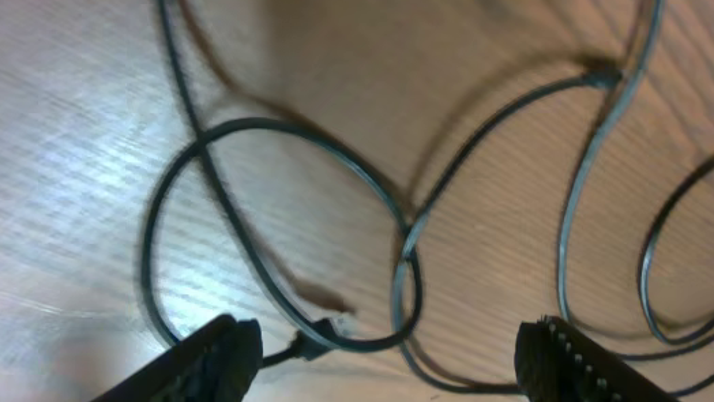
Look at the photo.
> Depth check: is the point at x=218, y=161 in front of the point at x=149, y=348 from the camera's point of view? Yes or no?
Yes
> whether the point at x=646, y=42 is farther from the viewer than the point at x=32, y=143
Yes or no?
Yes
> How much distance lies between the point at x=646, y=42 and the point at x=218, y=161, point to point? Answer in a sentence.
My estimate is 0.199 meters.
